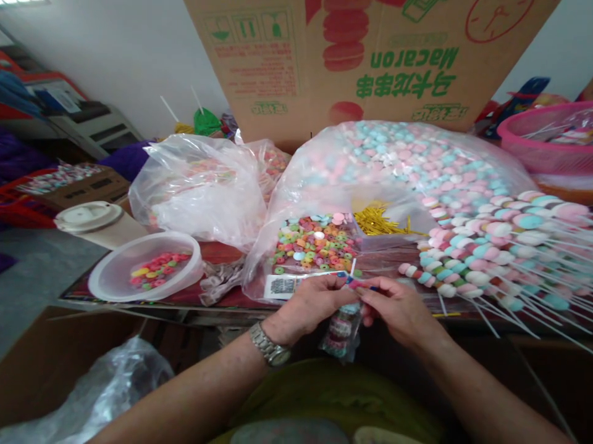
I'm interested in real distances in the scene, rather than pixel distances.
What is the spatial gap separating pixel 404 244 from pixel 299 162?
326 millimetres

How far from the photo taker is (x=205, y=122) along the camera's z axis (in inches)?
67.90

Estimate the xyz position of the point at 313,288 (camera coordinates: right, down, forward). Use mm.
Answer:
(23, 114, 256)

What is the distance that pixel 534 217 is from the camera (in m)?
0.259

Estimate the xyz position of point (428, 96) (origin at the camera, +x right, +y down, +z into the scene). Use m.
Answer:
(0.342, -0.430, 0.482)

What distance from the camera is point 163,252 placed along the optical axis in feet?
1.462

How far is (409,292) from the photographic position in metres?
0.241

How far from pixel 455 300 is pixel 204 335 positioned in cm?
94.5

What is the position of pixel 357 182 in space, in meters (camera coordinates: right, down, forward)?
(0.149, -0.125, 0.463)

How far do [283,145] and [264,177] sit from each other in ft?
0.959

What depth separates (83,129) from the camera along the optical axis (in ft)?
5.963

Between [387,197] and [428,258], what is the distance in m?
0.197

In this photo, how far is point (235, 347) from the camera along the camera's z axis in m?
0.219

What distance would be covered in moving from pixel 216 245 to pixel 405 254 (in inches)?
16.00

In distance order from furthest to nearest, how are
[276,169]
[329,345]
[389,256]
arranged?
[276,169] → [389,256] → [329,345]

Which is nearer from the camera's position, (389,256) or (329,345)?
(329,345)

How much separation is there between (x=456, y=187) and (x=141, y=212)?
681 millimetres

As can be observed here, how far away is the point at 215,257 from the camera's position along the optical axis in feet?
1.411

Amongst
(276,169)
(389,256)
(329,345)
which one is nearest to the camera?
(329,345)

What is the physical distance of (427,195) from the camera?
0.402m

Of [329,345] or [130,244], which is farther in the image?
[130,244]

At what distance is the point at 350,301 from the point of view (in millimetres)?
248
